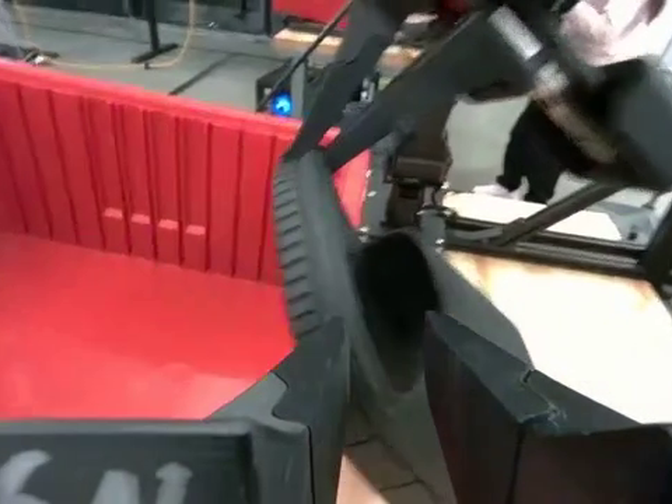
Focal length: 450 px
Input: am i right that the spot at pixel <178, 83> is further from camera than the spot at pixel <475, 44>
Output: Yes
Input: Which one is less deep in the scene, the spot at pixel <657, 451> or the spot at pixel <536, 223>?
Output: The spot at pixel <657, 451>
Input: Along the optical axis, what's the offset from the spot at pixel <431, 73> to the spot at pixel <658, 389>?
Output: 342 millimetres
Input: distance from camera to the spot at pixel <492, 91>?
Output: 144 millimetres
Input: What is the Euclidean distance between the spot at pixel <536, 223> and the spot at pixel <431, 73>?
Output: 565 millimetres
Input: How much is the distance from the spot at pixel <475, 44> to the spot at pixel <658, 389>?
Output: 517 millimetres
